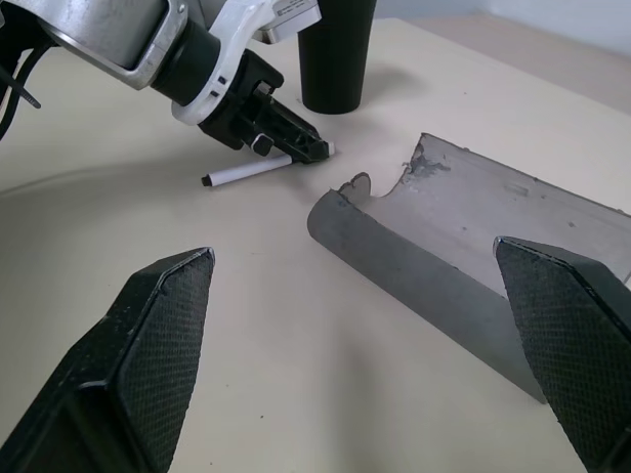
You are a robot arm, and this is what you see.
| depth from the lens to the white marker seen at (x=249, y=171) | 11.9 inches |
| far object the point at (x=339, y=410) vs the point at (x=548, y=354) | the point at (x=339, y=410) |
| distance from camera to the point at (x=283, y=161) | 12.3 inches |
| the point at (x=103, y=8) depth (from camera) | 7.7 inches |
